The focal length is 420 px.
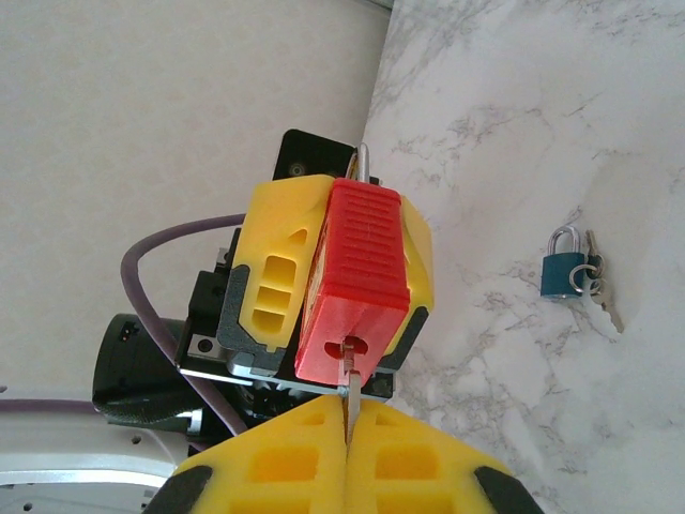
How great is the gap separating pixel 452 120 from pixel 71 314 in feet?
1.99

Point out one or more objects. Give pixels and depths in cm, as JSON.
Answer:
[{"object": "key", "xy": [347, 388], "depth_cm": 9.3}, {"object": "blue padlock", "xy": [559, 270], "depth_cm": 23.8}]

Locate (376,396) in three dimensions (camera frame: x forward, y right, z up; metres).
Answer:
(0.178, 0.014, -0.058)

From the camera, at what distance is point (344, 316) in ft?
0.32

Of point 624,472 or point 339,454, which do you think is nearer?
point 339,454

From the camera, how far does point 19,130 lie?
599mm

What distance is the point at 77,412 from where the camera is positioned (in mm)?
269

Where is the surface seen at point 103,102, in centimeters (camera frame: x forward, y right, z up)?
(63.2, -36.1, 23.9)

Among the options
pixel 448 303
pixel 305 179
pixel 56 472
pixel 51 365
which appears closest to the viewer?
pixel 305 179

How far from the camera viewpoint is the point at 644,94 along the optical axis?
223mm

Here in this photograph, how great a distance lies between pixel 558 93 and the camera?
0.935 feet

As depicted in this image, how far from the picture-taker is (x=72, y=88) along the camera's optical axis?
617 millimetres

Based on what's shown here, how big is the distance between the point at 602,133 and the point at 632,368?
13.5 cm

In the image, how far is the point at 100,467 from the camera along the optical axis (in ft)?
0.84

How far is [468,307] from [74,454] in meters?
0.28

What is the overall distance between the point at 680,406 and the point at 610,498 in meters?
0.06

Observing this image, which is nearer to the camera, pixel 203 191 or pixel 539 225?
pixel 539 225

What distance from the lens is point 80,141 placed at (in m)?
0.62
